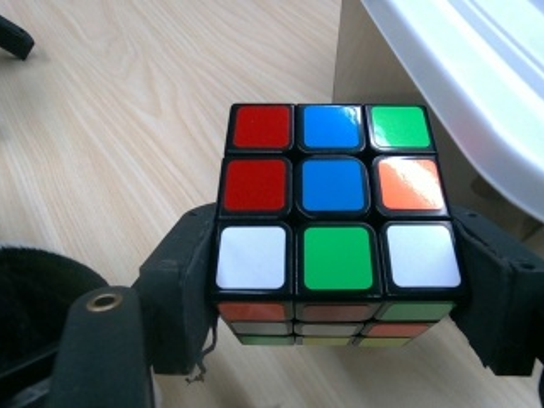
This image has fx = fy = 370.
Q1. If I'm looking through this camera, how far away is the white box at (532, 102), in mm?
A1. I'd estimate 104 mm.

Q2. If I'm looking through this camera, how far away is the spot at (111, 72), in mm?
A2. I'd estimate 321 mm.

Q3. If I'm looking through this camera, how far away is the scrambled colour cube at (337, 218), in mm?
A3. I'd estimate 75 mm.

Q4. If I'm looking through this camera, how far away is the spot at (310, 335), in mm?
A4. I'd estimate 95 mm.

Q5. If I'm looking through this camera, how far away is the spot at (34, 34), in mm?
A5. I'd estimate 349 mm.

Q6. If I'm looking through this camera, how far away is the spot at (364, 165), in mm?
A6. I'd estimate 79 mm.

